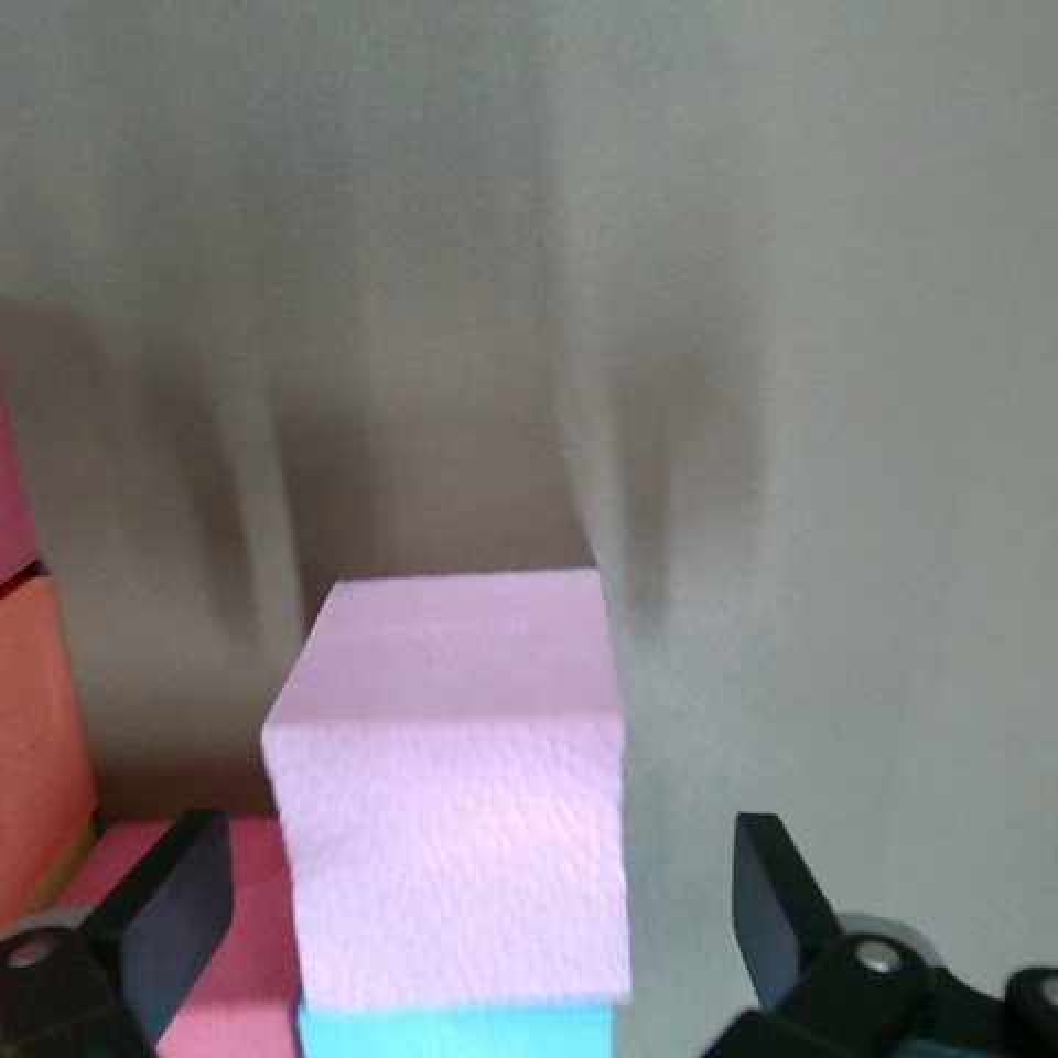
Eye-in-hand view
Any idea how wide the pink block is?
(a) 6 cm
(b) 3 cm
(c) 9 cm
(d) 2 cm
(a) 6 cm
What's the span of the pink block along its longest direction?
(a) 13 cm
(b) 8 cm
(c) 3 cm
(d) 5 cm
(b) 8 cm
